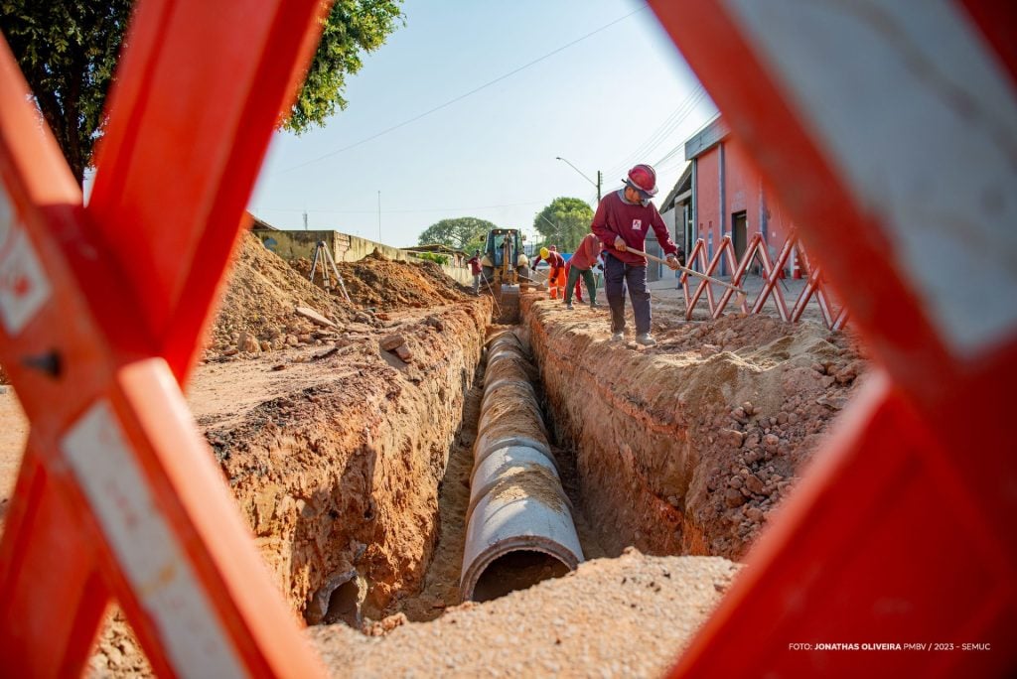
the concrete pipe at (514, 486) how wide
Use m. 0.605 m
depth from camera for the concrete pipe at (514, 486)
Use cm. 467.4 cm
